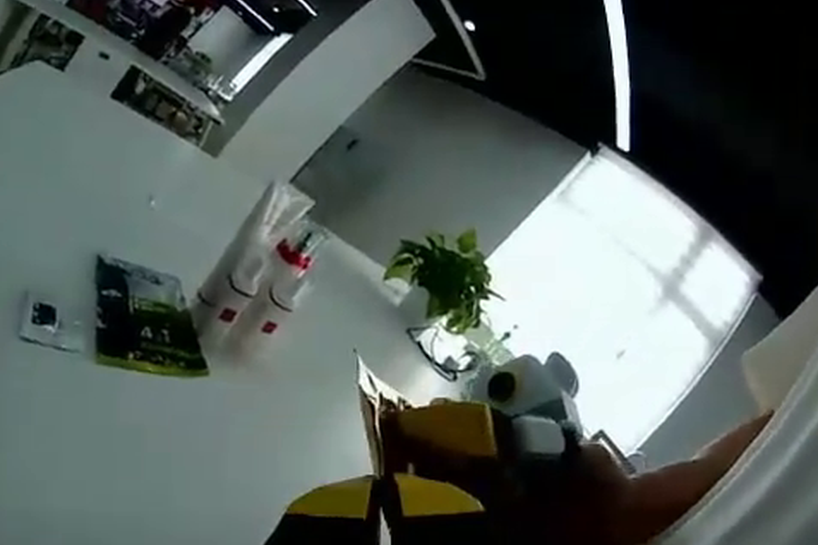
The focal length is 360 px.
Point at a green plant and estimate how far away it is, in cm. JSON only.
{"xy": [446, 269], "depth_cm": 113.6}
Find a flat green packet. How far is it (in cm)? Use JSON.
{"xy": [148, 338], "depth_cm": 28.4}
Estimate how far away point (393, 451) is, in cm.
13.5
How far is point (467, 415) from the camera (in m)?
0.143
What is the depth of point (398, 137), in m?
3.117
